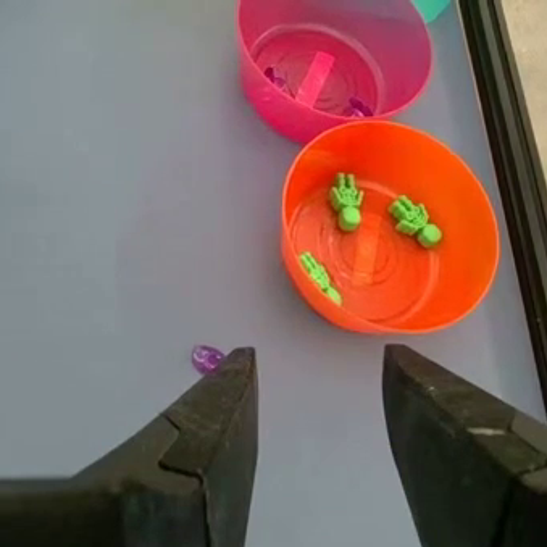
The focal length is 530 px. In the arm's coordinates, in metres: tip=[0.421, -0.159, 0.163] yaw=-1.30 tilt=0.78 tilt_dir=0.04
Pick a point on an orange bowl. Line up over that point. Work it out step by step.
Orange bowl: at (462, 276)
Going straight down, the gripper lands at: (217, 450)
Offset right in the image ≈ 0.128 m
Offset up in the image ≈ 0.091 m
Image right, in the arm's axes = (cos(yaw), sin(yaw)) = (cos(-1.30), sin(-1.30)) = (0.267, -0.964)
Image up, in the arm's axes = (-sin(yaw), cos(yaw)) = (0.964, 0.267)
Move = offset right * image right + offset up * image up = 0.128 * (0.267, -0.964) + 0.091 * (0.964, 0.267) = (0.122, -0.099) m
Target = tip + move = (0.421, -0.159) + (0.122, -0.099) = (0.543, -0.258) m
Length of the move = sqrt(0.122^2 + (-0.099)^2) = 0.157 m
Lined up already (within 0.02 m)? 0.157 >= 0.02, so no
